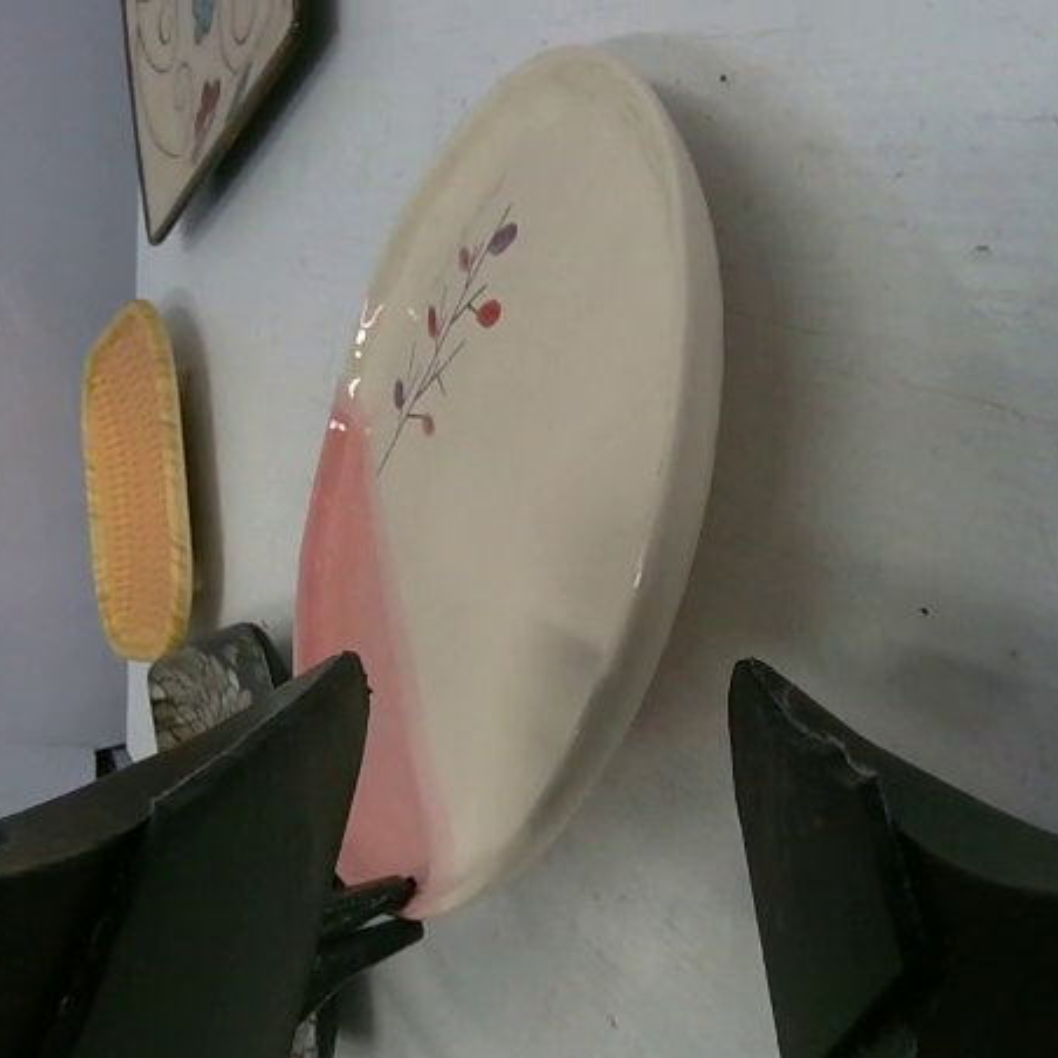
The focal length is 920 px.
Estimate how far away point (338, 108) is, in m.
0.344
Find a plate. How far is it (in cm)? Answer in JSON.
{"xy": [520, 450], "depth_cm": 22.9}
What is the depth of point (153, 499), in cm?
50.1
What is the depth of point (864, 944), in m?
0.080
